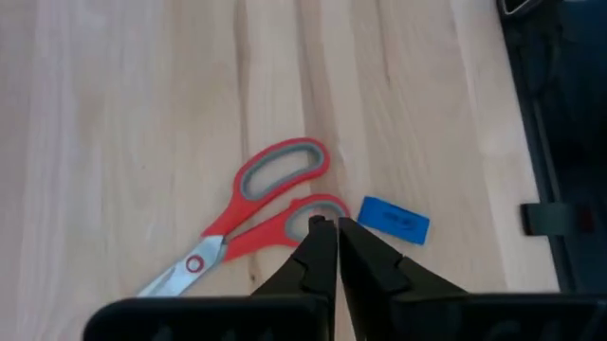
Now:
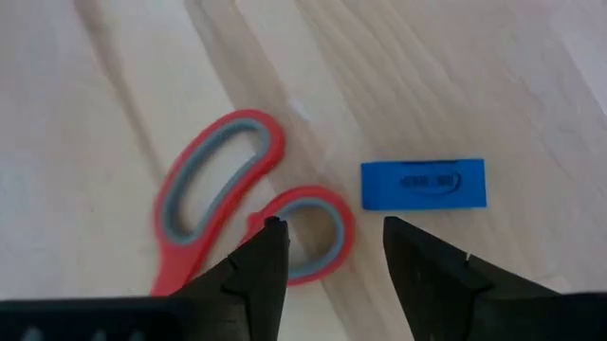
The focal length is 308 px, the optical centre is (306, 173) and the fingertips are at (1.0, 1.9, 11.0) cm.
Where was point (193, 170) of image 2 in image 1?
[267, 161]
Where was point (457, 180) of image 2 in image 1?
[413, 225]
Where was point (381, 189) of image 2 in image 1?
[371, 214]
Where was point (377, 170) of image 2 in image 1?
[373, 203]
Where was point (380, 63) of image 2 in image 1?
[393, 146]
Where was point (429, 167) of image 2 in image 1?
[401, 212]
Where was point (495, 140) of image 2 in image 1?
[439, 212]
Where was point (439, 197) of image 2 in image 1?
[400, 230]
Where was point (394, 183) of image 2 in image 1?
[379, 213]
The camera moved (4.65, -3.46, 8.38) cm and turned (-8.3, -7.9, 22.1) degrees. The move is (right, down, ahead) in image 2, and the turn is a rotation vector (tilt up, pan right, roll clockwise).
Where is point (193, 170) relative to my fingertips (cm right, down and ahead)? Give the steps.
In image 1: (267, 161)
Lens distortion: small
Corrected for the turn = (267, 161) rotated by (8.3, 7.9, -22.1) degrees = (298, 125)
Disparity in x = 298 - 193 = 105 px
Pixels from centre = 298 - 306 = -8 px
Depth = (focal length · move right - pixels from centre · move ahead) / disparity = (308 · 4.65 - (-8) · 8.38) / 105 = (1432.2 - (-67.04)) / 105 = 1499.24 / 105 = 14.3 cm
Right of the camera = (x - centre x) · depth / focal length = (193 - 306) · 14.3 / 308 = -5.2 cm
Down from the camera = (y - centre y) · depth / focal length = (170 - 173) · 14.3 / 308 = -0.1 cm
Offset = (right, down, depth) - fingertips = (-5.2, -0.1, 14.3) - (1.0, 1.9, 11.0) = (-6.2, -2.0, 3.3) cm
Would closing now pinch that exact spot? no
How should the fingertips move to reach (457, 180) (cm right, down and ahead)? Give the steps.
In image 1: (413, 225)
Lens distortion: small
Corrected for the turn = (413, 225) rotated by (8.3, 7.9, -22.1) degrees = (466, 128)
Disparity in y = 128 - 180 = -52 px
Pixels from centre = 128 - 173 = -45 px
Depth = (focal length · move down - pixels from centre · move ahead) / disparity = (308 · (-3.46) - (-45) · 8.38) / (-52) = (-1065.68 - (-377.1)) / (-52) = -688.58 / (-52) = 13.2 cm
Right of the camera = (x - centre x) · depth / focal length = (457 - 306) · 13.2 / 308 = 6.5 cm
Down from the camera = (y - centre y) · depth / focal length = (180 - 173) · 13.2 / 308 = 0.3 cm
Offset = (right, down, depth) - fingertips = (6.5, 0.3, 13.2) - (1.0, 1.9, 11.0) = (5.5, -1.6, 2.2) cm
Would closing now pinch that exact spot? no
